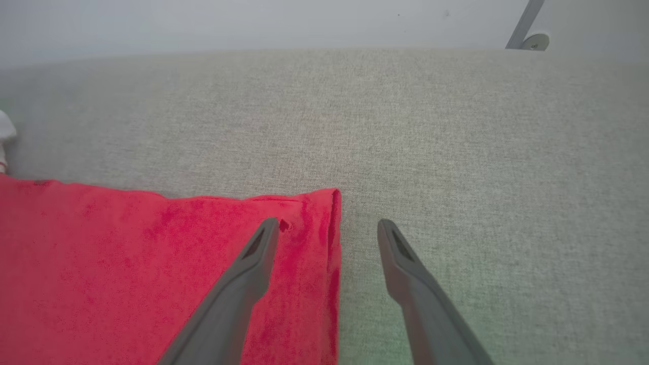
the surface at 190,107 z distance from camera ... 22 cm
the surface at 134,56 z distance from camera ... 29 cm
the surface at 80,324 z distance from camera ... 13 cm
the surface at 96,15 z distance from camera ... 37 cm
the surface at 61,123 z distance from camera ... 23 cm
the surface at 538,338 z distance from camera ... 11 cm
